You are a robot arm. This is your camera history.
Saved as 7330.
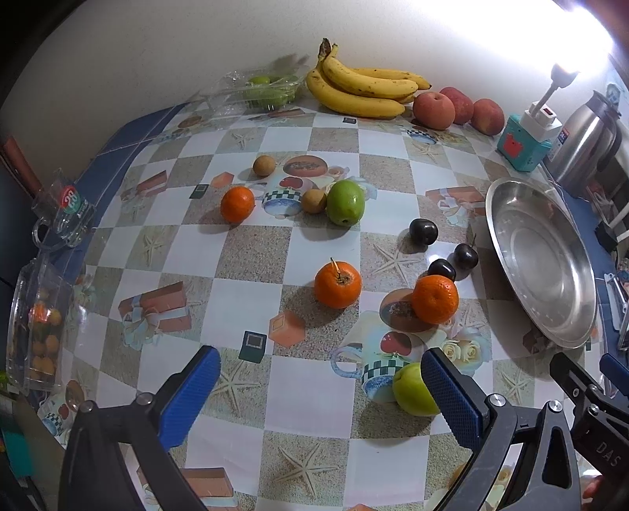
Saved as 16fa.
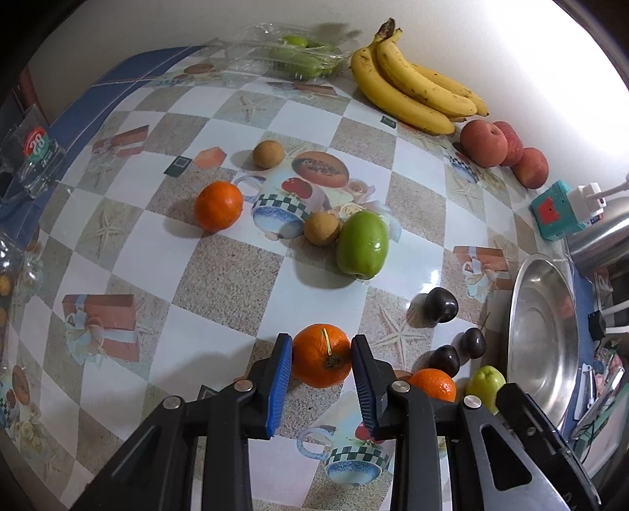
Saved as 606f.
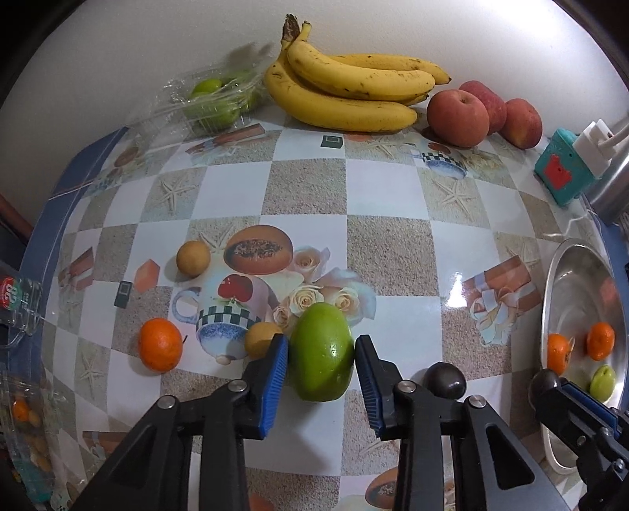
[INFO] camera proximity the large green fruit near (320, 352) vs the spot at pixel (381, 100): The large green fruit near (320, 352).
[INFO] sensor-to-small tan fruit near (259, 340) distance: 5in.
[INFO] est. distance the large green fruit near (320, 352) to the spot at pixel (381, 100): 9in.
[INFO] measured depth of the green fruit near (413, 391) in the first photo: 6in.
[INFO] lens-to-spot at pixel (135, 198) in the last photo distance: 8in.
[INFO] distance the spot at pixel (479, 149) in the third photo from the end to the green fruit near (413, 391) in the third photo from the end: 16in.
